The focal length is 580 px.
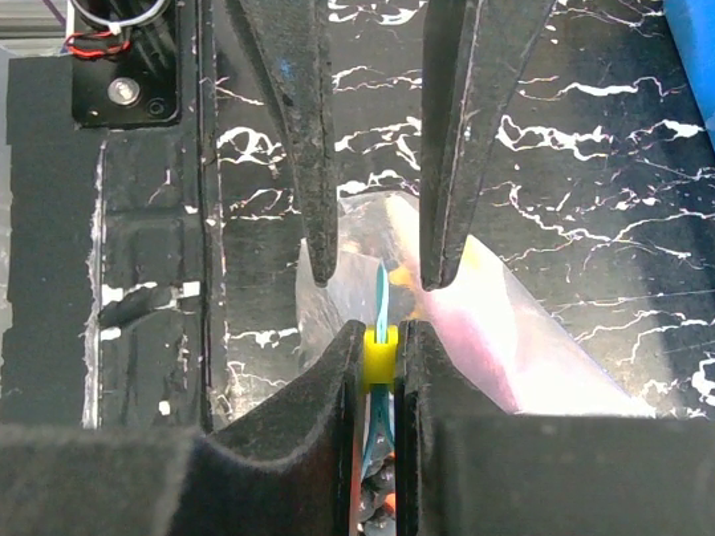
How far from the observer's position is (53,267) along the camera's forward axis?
38.4cm

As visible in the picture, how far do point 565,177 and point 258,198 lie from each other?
21.7cm

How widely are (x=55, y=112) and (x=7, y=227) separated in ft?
0.275

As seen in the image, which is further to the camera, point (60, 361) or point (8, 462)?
point (60, 361)

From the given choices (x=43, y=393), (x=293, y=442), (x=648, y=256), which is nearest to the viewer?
(x=293, y=442)

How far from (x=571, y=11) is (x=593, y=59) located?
0.044m

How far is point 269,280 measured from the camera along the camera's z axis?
384mm

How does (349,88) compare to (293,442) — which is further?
(349,88)

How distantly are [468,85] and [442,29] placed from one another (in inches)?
0.73

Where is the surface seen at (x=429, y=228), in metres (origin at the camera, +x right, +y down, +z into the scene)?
(0.016, -0.009, 0.127)

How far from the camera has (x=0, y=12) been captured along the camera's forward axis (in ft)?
1.389

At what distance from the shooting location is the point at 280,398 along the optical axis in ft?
0.314

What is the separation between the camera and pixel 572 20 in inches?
16.96

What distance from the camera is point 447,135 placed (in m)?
0.111

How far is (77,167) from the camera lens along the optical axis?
0.399 meters

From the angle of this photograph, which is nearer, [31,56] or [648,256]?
[648,256]

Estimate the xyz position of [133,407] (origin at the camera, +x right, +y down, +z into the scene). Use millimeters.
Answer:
(-135, 85, 366)

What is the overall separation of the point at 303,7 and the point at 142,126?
0.344 meters

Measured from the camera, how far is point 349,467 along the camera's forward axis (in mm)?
93

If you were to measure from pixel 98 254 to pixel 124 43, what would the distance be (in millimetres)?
146

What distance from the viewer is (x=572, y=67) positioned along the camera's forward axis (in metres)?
0.422

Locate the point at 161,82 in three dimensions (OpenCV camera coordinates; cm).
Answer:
(-13.3, -12.7, 40.8)

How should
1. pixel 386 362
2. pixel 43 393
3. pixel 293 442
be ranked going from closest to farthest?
pixel 293 442
pixel 386 362
pixel 43 393
